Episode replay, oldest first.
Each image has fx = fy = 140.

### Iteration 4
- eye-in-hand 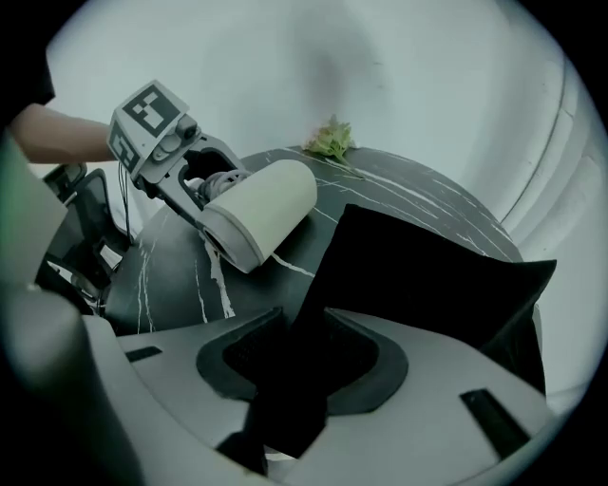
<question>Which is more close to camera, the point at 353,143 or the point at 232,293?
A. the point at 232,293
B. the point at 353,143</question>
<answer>A.</answer>

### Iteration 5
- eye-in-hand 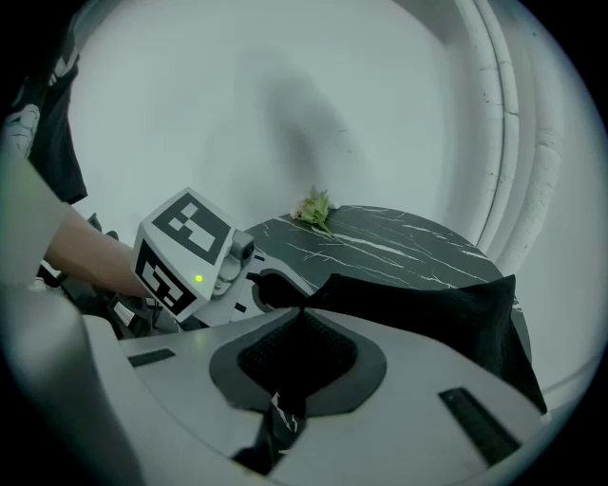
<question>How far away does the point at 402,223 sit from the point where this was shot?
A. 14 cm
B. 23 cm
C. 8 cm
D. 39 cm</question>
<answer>D.</answer>
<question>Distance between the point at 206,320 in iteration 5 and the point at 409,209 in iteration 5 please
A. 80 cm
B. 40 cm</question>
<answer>A.</answer>
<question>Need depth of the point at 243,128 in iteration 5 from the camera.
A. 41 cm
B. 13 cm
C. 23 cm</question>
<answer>A.</answer>
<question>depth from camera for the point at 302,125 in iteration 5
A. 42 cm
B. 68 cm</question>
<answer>A.</answer>
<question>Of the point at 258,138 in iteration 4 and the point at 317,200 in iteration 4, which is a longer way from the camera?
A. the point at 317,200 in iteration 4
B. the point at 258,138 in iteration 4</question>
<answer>B.</answer>
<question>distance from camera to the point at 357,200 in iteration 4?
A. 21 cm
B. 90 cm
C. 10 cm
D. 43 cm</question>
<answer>A.</answer>
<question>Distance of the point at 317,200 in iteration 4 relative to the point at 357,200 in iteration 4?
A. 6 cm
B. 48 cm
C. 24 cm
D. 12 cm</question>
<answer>A.</answer>
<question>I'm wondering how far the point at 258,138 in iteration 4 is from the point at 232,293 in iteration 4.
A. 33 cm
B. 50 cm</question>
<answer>B.</answer>
